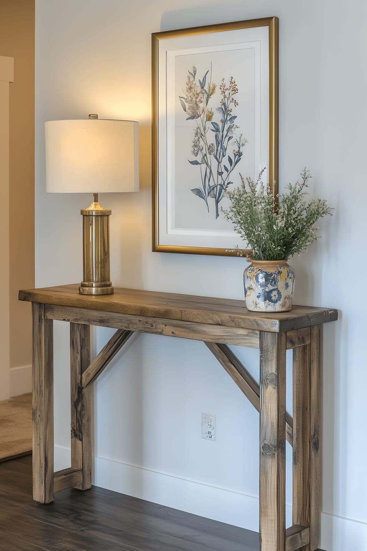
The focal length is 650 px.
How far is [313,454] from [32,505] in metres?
1.26

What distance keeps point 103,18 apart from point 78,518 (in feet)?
7.16

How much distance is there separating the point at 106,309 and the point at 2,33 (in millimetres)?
2908

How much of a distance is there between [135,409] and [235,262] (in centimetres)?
87

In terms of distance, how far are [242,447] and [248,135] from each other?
1.24 metres

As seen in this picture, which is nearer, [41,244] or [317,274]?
[317,274]

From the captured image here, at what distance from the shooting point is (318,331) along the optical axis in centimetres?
234

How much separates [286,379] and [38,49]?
200 cm

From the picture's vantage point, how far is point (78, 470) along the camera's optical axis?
3.02 meters

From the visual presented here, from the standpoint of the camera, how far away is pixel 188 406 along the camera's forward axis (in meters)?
2.80

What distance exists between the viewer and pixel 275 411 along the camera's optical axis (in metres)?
2.11

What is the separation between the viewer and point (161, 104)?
2.74 metres

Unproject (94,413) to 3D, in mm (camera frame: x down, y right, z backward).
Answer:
(666, -427, -3137)

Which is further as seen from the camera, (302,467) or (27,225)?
(27,225)

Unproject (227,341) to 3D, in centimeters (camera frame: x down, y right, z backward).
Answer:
(22, 15, -219)

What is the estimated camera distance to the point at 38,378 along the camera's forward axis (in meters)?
2.83

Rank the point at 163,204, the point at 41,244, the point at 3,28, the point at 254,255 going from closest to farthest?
the point at 254,255, the point at 163,204, the point at 41,244, the point at 3,28

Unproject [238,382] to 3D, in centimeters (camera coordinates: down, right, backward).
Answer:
(41, 21, -249)

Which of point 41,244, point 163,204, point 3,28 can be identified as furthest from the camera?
point 3,28

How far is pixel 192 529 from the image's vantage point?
2.60m

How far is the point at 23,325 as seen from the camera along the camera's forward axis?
4.69 m

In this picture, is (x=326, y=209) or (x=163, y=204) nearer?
(x=326, y=209)

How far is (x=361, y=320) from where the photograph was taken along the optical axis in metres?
2.31
